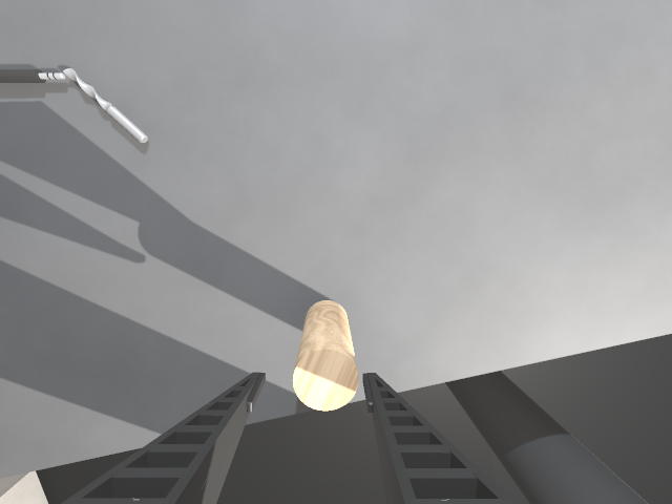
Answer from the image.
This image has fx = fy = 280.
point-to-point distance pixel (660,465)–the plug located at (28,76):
201.3 cm.
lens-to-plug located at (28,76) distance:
17.3 cm.
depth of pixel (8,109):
18.1 cm.
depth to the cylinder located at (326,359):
12.9 cm.
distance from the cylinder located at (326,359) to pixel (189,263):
12.5 cm.
